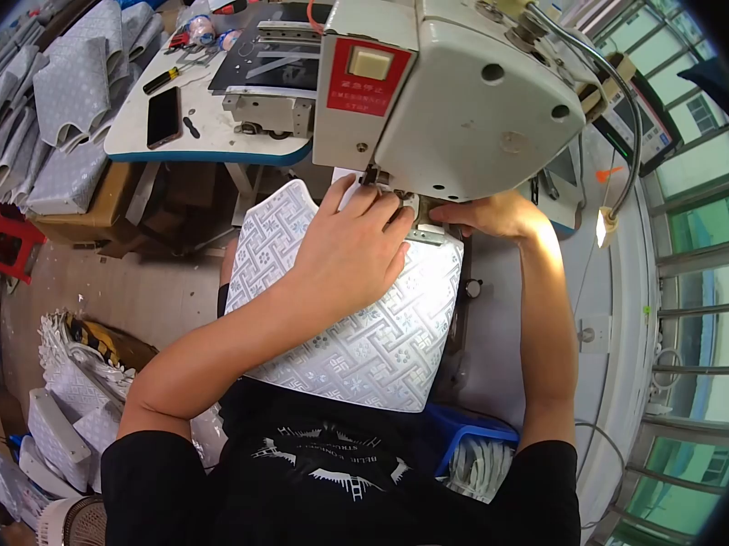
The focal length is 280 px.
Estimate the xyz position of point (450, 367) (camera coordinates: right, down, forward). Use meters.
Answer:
(0.351, 0.379, 1.058)

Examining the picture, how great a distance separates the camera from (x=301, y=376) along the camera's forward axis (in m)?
0.311

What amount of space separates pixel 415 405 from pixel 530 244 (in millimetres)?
227

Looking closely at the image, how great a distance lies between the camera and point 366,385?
12.15 inches

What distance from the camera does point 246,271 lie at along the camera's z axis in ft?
1.135

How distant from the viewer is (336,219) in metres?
0.264

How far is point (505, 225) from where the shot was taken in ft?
0.902

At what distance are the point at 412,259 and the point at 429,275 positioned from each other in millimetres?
29

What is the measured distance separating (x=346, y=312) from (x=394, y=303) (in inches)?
3.22

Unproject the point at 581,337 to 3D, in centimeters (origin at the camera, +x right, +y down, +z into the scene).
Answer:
(51.9, 14.8, 51.4)

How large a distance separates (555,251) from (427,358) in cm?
19.6

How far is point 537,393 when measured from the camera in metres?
0.290

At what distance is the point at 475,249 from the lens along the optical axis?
3.885 ft

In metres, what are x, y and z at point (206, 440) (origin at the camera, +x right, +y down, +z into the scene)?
(-0.639, 0.687, 0.871)

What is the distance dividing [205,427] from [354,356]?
98.1 cm

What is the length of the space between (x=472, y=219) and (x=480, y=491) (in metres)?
0.558

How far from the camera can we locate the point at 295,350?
12.23 inches

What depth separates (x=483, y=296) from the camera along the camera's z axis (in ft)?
3.494
